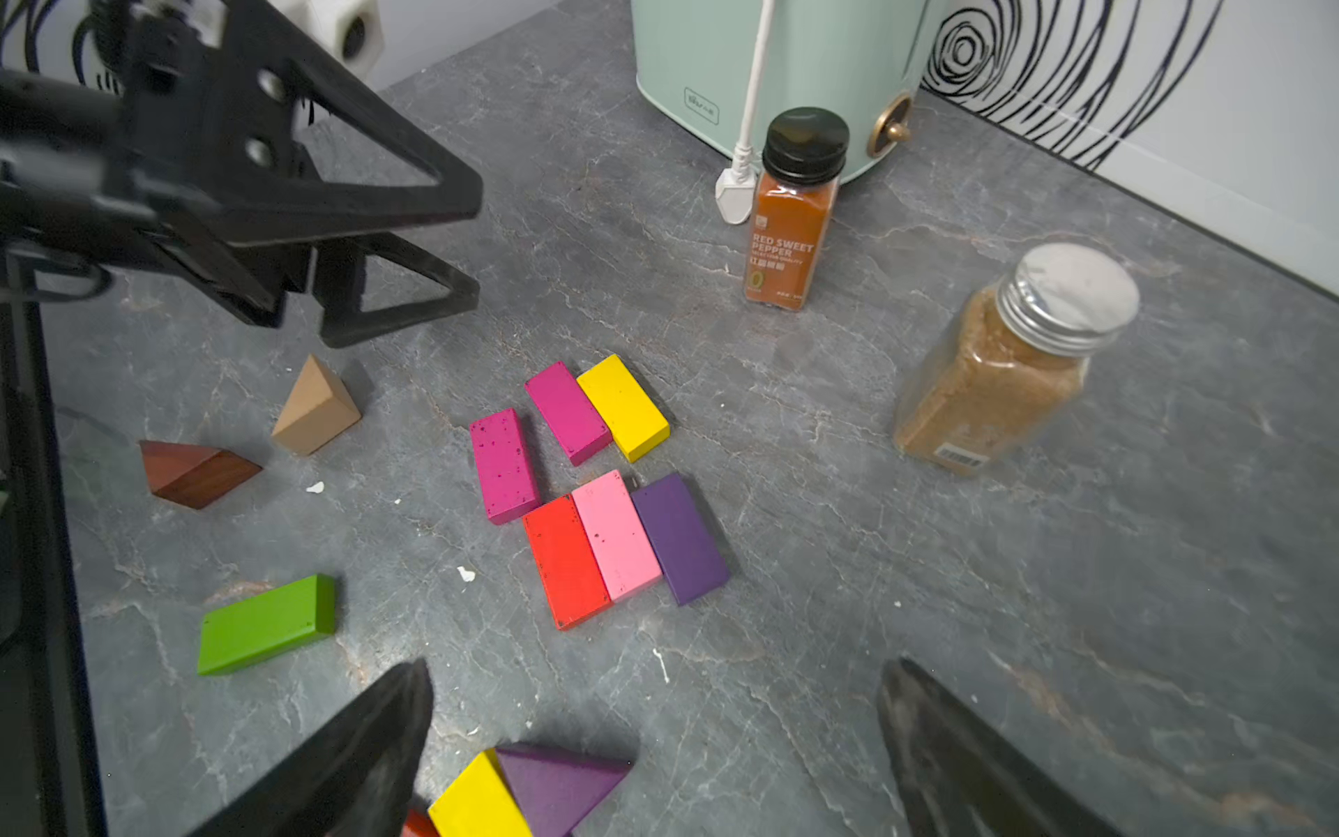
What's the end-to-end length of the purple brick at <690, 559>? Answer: I'd guess 0.060 m.
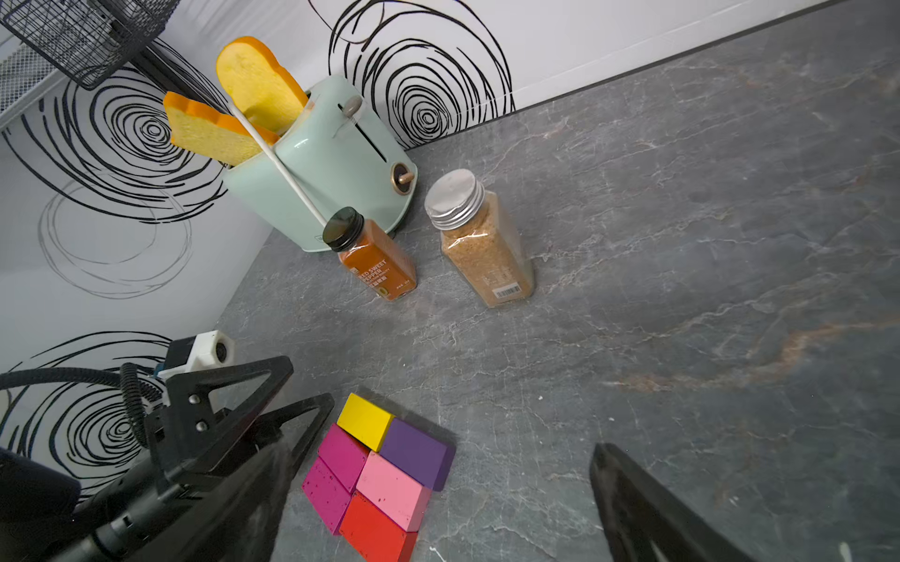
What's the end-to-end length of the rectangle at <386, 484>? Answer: I'd guess 0.061 m.
